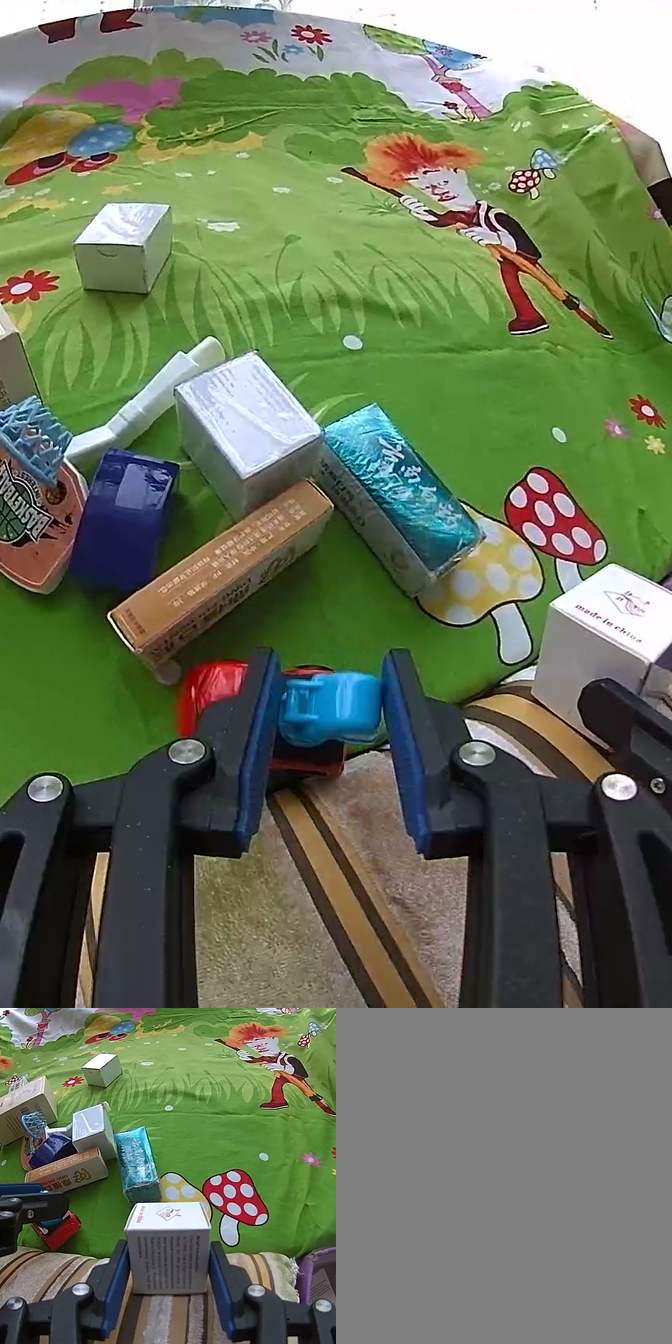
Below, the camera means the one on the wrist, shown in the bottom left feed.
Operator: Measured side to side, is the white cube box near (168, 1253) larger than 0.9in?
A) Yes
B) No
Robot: A
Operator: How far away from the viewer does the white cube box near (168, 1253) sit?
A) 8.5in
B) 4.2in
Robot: B
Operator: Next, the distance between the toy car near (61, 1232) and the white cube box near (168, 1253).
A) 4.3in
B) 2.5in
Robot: A
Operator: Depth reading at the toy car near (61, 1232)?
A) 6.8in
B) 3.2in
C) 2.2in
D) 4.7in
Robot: A
